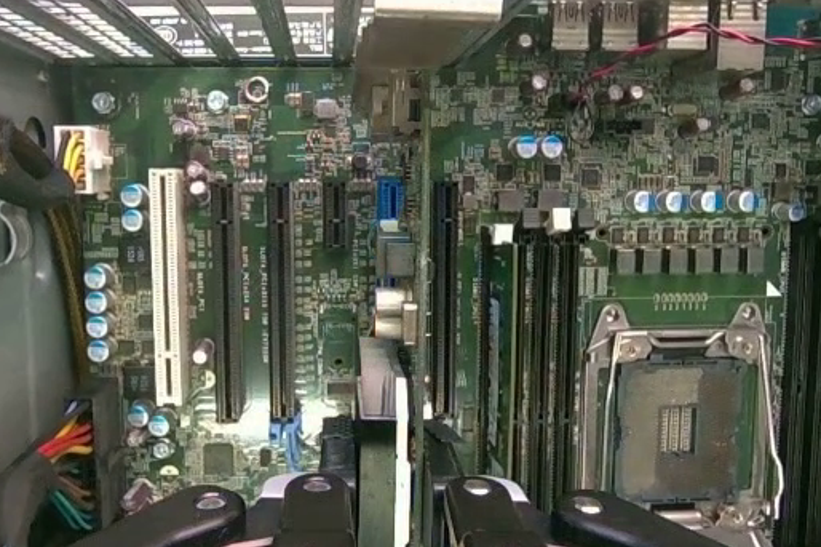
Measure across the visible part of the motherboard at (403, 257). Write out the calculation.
Real span ~ 27.6 cm
Endpoints: (85, 237), (791, 282)
Span in the image = sqrt((791 - 85)**2 + (282 - 237)**2) = 707 px
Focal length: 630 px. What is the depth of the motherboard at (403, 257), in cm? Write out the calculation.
Depth = focal length * real span / span in the image = 630 * 27.6 / 707 = 24.6 cm
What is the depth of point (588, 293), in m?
0.244
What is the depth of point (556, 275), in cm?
24.2
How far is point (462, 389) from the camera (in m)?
0.245
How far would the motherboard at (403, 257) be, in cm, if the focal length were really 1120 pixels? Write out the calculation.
Depth = focal length * real span / span in the image = 1120 * 27.6 / 707 = 43.7 cm
